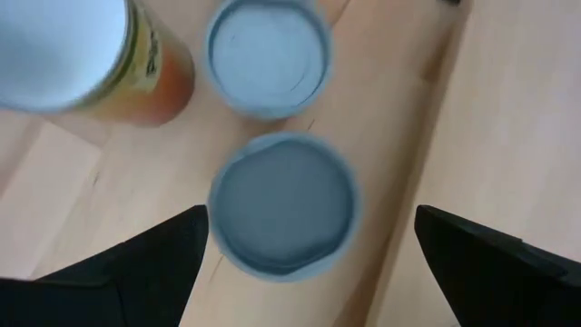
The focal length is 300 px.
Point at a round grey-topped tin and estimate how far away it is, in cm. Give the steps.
Position in the image: (269, 46)
Opposite edges: (206, 59), (330, 59)
Apparent span = 330 - 206 = 124 px
True span ≈ 6.2 cm
Depth = focal length · true span / apparent span = 300 · 6.2 / 124 = 15.0 cm
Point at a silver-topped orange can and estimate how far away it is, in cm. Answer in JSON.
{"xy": [100, 64], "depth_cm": 10.2}
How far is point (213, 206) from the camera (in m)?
0.125
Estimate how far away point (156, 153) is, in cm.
20.0
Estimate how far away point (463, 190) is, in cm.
17.1
